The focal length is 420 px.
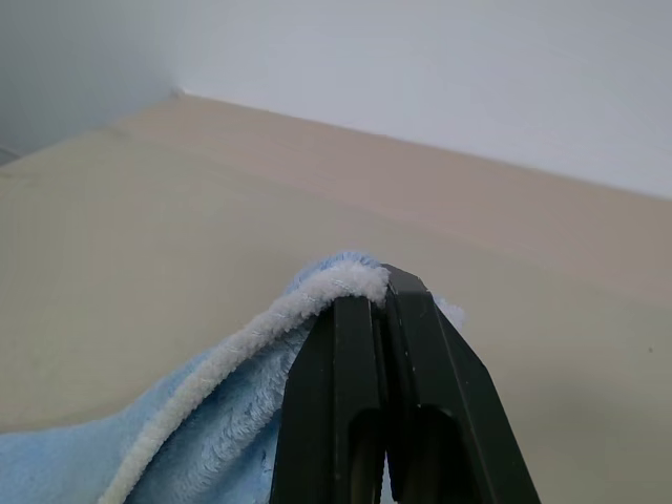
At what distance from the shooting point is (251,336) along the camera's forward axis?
0.084 meters

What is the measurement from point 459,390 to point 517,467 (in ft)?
0.039

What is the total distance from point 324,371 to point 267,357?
0.081 feet

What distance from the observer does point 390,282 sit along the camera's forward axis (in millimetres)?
81

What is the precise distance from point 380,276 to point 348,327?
16mm

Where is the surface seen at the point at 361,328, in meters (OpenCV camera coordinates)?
(0.005, 0.013, 0.070)

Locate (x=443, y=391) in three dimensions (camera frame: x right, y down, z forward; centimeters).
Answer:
(1.6, 2.0, 6.0)

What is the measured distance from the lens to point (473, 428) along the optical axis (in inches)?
2.26

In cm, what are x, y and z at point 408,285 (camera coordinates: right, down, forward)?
(1.5, 0.6, 8.0)

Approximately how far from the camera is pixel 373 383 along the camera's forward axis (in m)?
0.061

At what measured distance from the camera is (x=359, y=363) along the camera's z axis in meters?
0.064

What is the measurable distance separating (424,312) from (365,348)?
0.013m

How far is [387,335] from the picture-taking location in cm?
7.3

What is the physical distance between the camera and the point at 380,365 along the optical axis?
6.8cm

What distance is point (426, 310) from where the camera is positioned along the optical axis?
0.239ft

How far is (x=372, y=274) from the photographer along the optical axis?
8.3cm
